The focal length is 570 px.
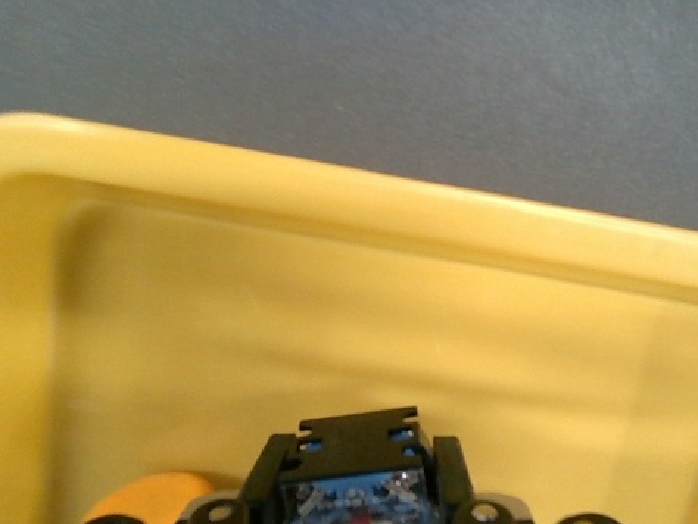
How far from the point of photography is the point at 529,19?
16.3cm

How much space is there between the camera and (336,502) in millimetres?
125

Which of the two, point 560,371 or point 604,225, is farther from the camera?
point 560,371

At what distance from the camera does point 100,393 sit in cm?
19.0

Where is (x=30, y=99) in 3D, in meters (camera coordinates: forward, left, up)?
(0.177, 0.095, 0.049)

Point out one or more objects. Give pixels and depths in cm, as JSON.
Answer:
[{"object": "black-bodied yellow button", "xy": [358, 523], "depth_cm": 12.5}]

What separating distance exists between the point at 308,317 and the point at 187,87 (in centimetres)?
7.8

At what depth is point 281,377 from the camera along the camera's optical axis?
0.19 m

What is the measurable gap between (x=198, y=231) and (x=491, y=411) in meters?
0.11

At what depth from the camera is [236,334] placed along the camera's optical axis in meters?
0.18

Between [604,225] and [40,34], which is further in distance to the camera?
[40,34]

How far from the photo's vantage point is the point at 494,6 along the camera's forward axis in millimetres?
163

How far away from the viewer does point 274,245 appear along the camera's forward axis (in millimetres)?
177

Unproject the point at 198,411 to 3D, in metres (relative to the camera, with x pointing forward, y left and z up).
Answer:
(0.189, 0.049, -0.049)

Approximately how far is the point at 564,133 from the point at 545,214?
3.4 centimetres

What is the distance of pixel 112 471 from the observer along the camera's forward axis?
0.641 ft

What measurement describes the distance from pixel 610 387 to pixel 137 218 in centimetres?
15.9
